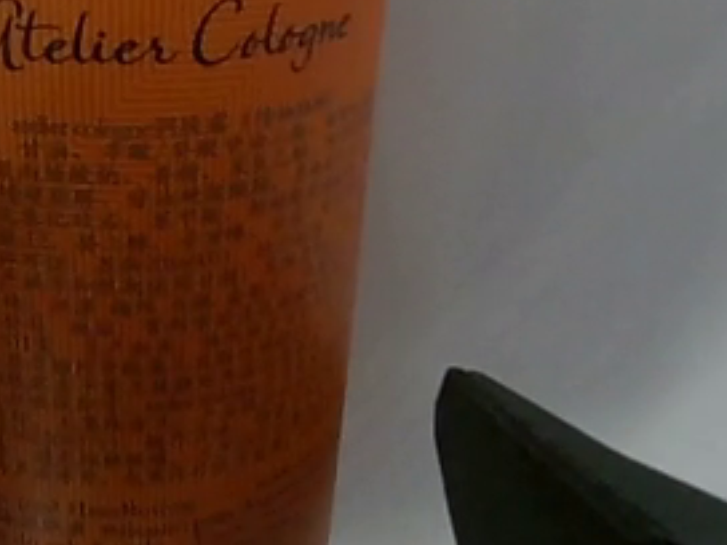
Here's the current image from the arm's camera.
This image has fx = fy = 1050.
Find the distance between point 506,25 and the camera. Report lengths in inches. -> 5.7 in.
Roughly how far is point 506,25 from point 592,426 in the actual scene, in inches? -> 2.8 in.
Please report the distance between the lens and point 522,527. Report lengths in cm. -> 11.3 cm.
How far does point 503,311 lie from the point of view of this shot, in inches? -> 6.6 in.
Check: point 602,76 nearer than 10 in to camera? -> Yes.
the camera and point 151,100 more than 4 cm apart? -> Yes.
